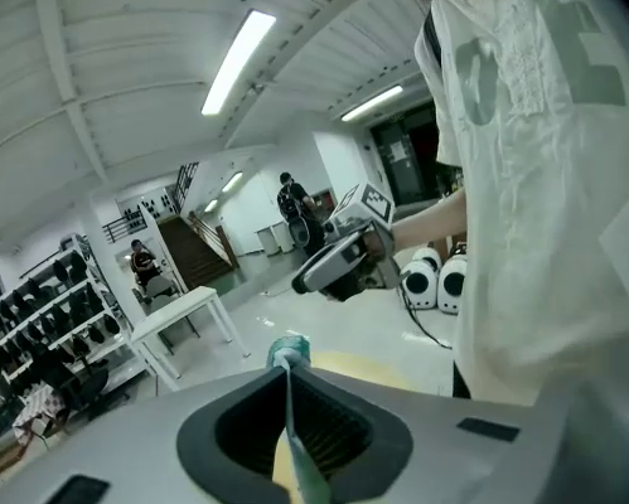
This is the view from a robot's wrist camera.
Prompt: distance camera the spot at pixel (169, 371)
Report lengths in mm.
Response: 1655 mm

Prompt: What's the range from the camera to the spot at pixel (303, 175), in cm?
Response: 384.1 cm

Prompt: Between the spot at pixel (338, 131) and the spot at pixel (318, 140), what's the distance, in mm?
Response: 892 mm

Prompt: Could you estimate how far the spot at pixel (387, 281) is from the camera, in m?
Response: 0.282 m

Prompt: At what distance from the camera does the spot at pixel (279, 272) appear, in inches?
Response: 150.1 in

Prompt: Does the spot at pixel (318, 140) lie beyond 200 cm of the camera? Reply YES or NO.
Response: YES

